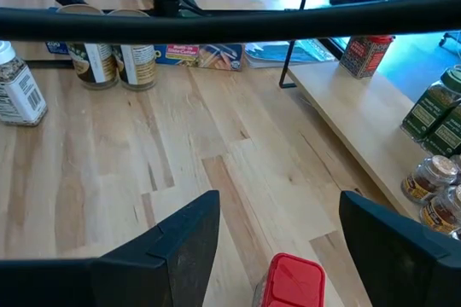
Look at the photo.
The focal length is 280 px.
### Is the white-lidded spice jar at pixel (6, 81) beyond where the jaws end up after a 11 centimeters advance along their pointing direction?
yes

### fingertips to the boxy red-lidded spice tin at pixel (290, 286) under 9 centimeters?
no

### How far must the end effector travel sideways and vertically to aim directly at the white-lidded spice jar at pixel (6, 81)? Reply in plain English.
Move 30.5 centimeters left and 2.4 centimeters up to align with the white-lidded spice jar at pixel (6, 81).

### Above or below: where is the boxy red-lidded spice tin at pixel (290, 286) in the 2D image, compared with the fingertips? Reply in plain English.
In the 2D image, the boxy red-lidded spice tin at pixel (290, 286) is below the fingertips.

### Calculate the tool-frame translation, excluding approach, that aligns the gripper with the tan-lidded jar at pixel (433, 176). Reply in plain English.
The in-plane displacement from the gripper axis to the tan-lidded jar at pixel (433, 176) amounts to 19.6 centimeters right and 7.9 centimeters down.

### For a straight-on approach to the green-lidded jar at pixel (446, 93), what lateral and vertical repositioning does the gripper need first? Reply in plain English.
25.4 centimeters right and 0.3 centimeters up, then it's aligned.

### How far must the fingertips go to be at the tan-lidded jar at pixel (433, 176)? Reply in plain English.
That's about 28.8 centimeters.

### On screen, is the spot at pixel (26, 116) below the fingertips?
No.

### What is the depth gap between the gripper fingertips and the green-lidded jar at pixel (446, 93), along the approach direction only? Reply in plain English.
29.0 centimeters in the pointing direction.

